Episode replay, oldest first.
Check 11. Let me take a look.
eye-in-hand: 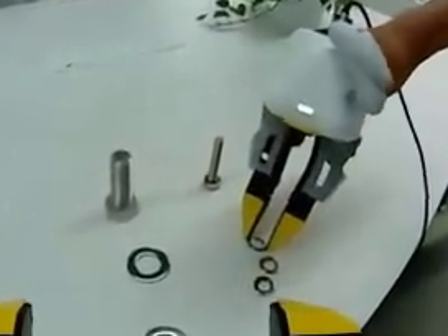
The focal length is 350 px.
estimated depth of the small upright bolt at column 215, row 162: 364 millimetres.
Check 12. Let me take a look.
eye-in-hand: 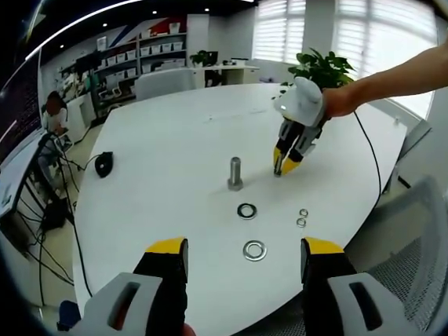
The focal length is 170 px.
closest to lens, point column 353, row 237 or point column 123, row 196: Point column 353, row 237.
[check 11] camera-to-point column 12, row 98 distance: 451 millimetres.
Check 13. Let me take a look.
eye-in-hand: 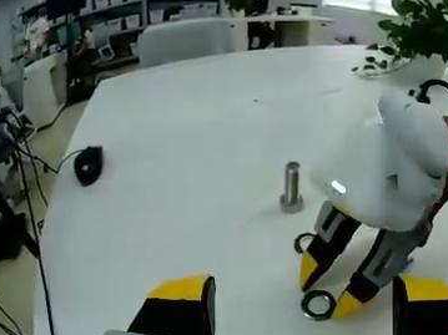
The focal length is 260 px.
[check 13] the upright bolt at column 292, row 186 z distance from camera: 315 millimetres.
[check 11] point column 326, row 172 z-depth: 294 millimetres.
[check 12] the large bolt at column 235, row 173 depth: 316 millimetres.
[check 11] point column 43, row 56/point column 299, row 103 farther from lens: Point column 43, row 56.
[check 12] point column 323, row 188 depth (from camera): 327 millimetres.
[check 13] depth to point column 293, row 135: 494 millimetres.
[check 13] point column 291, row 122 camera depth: 535 millimetres.
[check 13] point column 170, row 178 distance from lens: 427 millimetres.
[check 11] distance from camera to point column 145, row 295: 264 millimetres.
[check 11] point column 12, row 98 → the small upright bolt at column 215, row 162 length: 336 millimetres.
